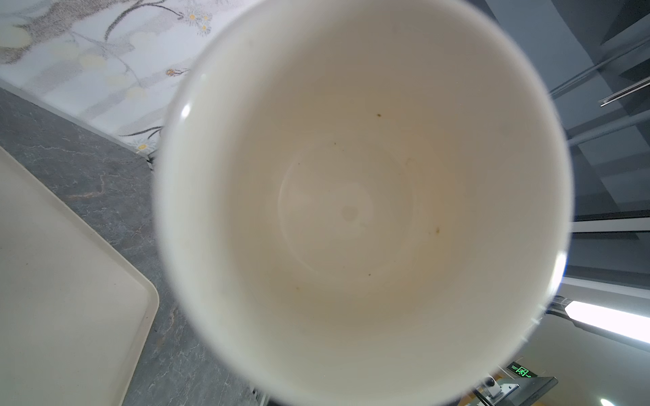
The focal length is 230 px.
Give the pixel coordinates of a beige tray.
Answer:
(52, 263)

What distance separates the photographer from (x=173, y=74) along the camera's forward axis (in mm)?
536

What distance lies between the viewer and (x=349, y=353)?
2.86 inches

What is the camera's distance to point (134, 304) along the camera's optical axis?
1.256 feet

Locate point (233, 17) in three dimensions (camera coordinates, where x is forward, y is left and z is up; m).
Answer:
(0.507, 0.217, 0.384)

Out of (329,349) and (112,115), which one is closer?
(329,349)

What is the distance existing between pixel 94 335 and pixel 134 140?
517 mm

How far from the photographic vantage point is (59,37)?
0.37 metres

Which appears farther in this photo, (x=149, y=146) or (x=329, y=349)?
(x=149, y=146)

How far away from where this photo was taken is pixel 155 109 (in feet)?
1.93

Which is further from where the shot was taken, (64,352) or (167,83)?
(167,83)

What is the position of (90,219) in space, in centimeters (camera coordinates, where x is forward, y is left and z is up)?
(38.7, 40.9, -3.0)

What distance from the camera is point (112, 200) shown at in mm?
455

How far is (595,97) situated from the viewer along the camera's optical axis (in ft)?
4.92

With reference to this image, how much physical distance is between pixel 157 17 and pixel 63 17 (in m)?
0.13

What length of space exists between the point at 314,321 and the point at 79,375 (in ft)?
1.22

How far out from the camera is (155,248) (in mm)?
506

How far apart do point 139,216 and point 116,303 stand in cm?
21.9
